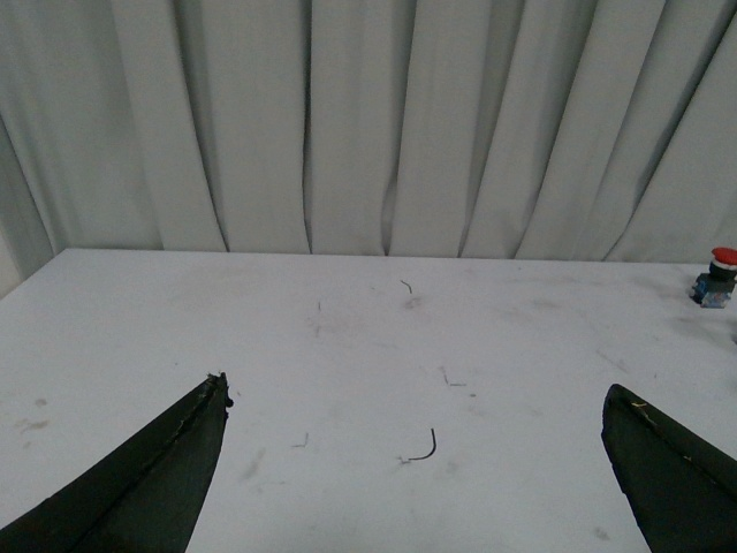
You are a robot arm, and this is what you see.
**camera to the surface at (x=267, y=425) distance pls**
41.4 centimetres

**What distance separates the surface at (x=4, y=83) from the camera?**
53.6 centimetres

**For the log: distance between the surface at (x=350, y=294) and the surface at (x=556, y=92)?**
36.0 centimetres

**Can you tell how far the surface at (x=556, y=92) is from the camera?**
56.0 centimetres

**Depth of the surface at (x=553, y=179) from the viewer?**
60.8 centimetres

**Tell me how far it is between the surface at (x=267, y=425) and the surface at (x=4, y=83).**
51.1 centimetres

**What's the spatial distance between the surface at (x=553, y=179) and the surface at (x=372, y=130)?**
24.9 centimetres

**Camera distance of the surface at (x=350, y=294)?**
60.8 centimetres

